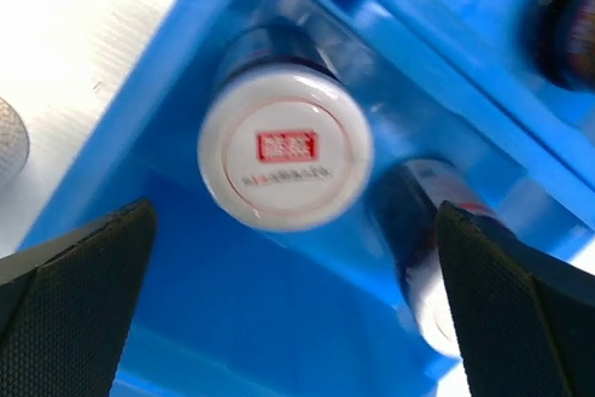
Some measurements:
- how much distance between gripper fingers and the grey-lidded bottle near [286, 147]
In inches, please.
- ~1.0 inches
